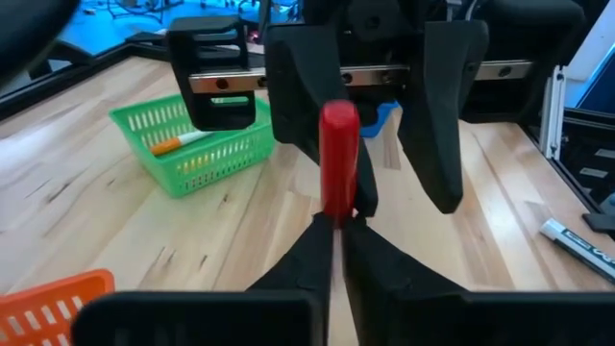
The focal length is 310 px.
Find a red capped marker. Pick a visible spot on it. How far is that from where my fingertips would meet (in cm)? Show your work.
Where the fingertips would meet: pixel (338, 230), depth ≈ 11.0 cm
Red capped marker: pixel (338, 159), depth ≈ 8.4 cm
Forward = object depth - fingertip depth = 8.4 - 11.0 = -2.6 cm
Right of the fingertips ≈ -0.2 cm
Down from the fingertips ≈ -2.4 cm
Total distance = √(forward² + right² + down²) = √((-2.6)² + (-0.2)² + (-2.4)²) = 3.5 cm
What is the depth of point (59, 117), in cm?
39.2
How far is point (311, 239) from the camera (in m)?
0.084
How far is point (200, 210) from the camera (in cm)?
29.9
